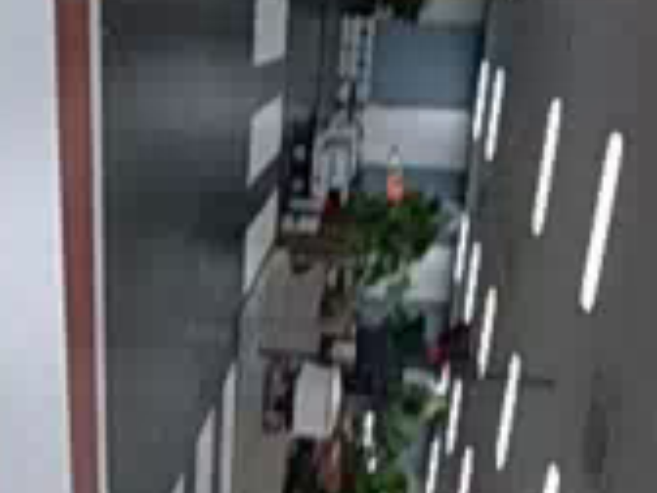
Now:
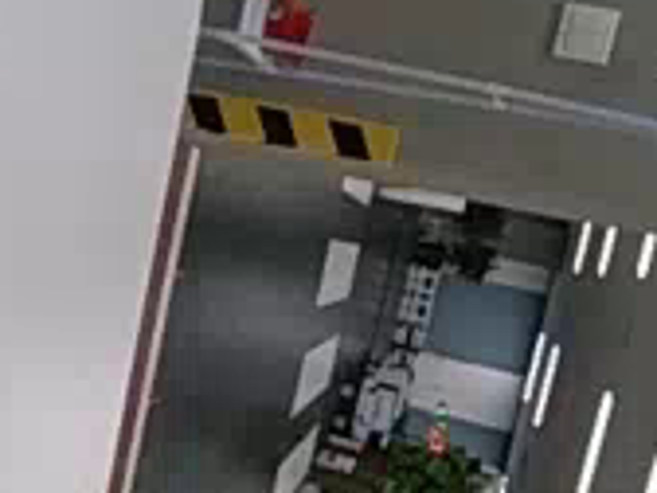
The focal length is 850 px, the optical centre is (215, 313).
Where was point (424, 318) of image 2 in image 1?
[365, 71]
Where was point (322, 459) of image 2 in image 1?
[287, 224]
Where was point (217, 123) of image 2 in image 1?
out of view
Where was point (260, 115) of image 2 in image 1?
out of view
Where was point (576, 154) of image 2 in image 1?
out of view
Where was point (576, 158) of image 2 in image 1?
out of view
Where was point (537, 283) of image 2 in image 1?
[473, 13]
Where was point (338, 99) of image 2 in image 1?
out of view
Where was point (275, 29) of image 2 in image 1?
out of view
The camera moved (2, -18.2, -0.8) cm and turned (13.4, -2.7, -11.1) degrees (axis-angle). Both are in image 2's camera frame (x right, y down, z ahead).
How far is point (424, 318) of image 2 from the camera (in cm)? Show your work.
Match in image 1: (365, 71)
Lens distortion: small
Corrected for the turn = (365, 71) rotated by (-13.4, 2.7, 11.1) degrees = (425, 309)
Shift in y = 309 - 318 = -9 px, too small to triangulate
Depth by eye ≈ 1459.5 cm
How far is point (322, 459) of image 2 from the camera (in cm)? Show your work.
Match in image 1: (287, 224)
Lens distortion: small
Corrected for the turn = (287, 224) rotated by (-13.4, 2.7, 11.1) degrees = (325, 442)
Shift in y = 442 - 459 = -17 px
Pixels from centre = 442 - 313 = 129 px
Depth = (focal length · move down - pixels from centre · move ahead) / shift = (850 · (-18.2) - 129 · (-0.8)) / (-17) = (-15470 - (-103.2)) / (-17) = -15366.8 / (-17) = 903.9 cm
